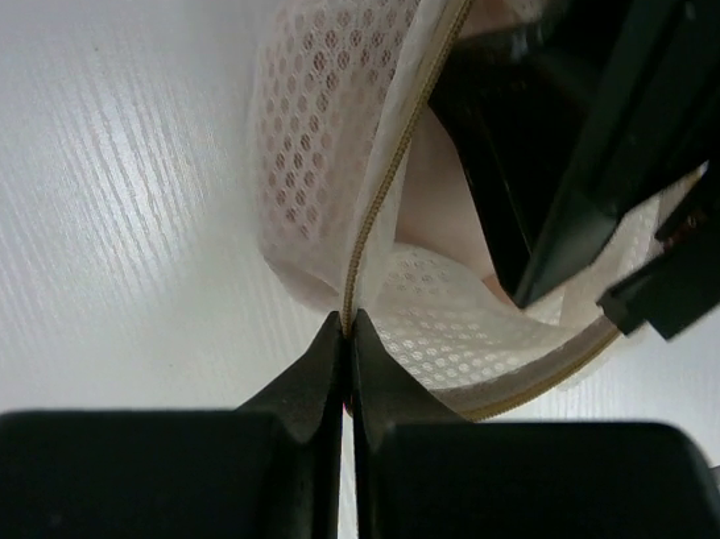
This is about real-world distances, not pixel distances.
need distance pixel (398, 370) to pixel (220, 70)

126 mm.

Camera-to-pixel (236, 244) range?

197 mm.

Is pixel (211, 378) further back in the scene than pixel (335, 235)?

Yes.

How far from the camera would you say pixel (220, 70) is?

173 mm.

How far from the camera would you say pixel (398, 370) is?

101 mm.

